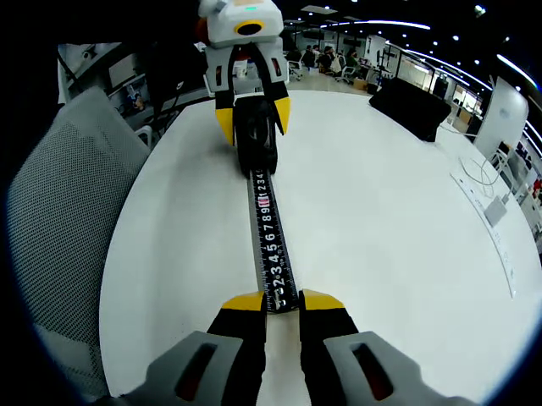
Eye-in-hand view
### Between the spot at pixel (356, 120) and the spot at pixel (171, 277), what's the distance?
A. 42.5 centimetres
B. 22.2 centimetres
A

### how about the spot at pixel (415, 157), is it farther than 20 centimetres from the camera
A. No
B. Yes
B

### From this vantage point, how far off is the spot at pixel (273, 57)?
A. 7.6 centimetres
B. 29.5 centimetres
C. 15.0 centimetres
C

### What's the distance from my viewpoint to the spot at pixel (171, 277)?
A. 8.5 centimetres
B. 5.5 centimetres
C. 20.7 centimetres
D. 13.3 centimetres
D

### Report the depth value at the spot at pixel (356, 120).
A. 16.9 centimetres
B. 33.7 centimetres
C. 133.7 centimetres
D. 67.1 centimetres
B

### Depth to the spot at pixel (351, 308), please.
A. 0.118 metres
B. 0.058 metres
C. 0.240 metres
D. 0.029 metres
A

